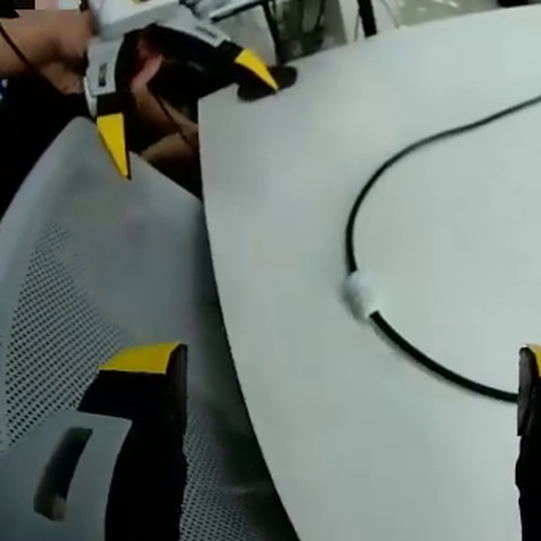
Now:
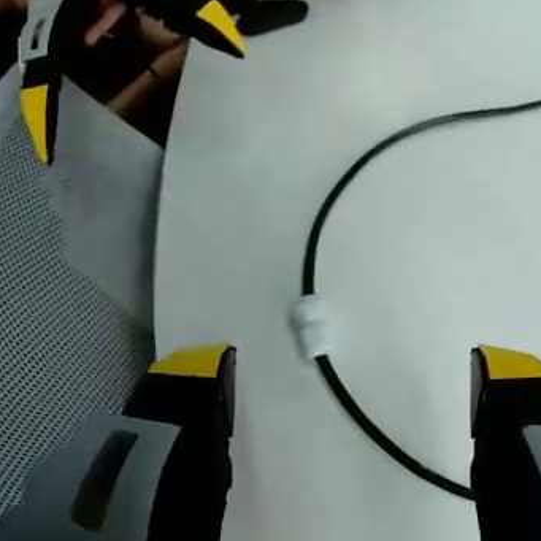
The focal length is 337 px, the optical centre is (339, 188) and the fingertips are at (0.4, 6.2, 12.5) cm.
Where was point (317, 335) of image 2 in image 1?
[367, 298]
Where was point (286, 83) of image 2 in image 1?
[296, 132]
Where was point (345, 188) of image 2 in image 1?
[364, 198]
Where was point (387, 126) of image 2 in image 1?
[386, 151]
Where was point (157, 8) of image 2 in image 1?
[200, 57]
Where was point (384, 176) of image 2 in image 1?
[394, 188]
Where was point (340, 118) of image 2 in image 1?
[342, 153]
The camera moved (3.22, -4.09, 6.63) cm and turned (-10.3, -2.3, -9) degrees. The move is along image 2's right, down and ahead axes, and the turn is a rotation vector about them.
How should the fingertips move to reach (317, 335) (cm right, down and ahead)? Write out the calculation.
In image 1: (367, 298)
Lens distortion: small
Corrected for the turn = (367, 298) rotated by (10.3, 2.3, 9) degrees = (367, 238)
Shift in y = 238 − 335 = -97 px
Pixels from centre = 238 − 188 = 50 px
Depth = (focal length × move down − pixels from centre × move ahead) ÷ shift = (337 × (-4.09) − 50 × 6.63) ÷ (-97) = (-1378.33 − 331.5) ÷ (-97) = -1709.83 ÷ (-97) = 17.6 cm
Right of the camera ≈ -1.2 cm
Down from the camera ≈ 8.3 cm
Offset = (right, down, depth) − fingertips = (-1.2, 8.3, 17.6) − (0.4, 6.2, 12.5) = (-1.6, 2.1, 5.1) cm
Between the fingers? no
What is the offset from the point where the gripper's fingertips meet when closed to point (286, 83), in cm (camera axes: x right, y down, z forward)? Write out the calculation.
In image 1: (296, 132)
Lens distortion: too large to triangulate
Estimated depth ≈ 31.9 cm
Right of the camera ≈ -5.3 cm
Down from the camera ≈ -10.4 cm
Offset = (right, down, depth) − fingertips = (-5.3, -10.4, 31.9) − (0.4, 6.2, 12.5) = (-5.7, -16.6, 19.4) cm
Between the fingers? no
